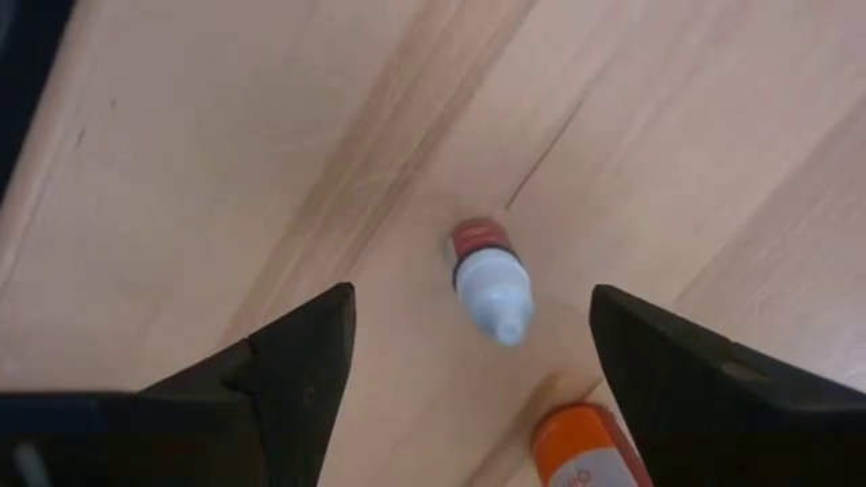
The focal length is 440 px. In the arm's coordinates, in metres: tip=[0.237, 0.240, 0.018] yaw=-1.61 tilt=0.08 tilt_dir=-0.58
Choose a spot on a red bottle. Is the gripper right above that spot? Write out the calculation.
Red bottle: at (487, 279)
Spot straight below the gripper: (476, 319)
Error right in the picture ≈ 0.003 m
Error up in the picture ≈ 0.011 m
Picture right, in the arm's axes = (cos(yaw), sin(yaw)) = (cos(-1.61), sin(-1.61)) = (-0.039, -0.999)
Picture up, in the arm's axes = (-sin(yaw), cos(yaw)) = (0.999, -0.039)
Move = error right × picture right + error up × picture up = 0.003 × (-0.039, -0.999) + 0.011 × (0.999, -0.039) = (0.011, -0.003) m
Goal = tip + move = (0.237, 0.240) + (0.011, -0.003) = (0.248, 0.237) m
Distance to move = √(0.011² + (-0.003)²) = 0.011 m
Lined up (within 0.02 m)? 0.011 < 0.02, so yes
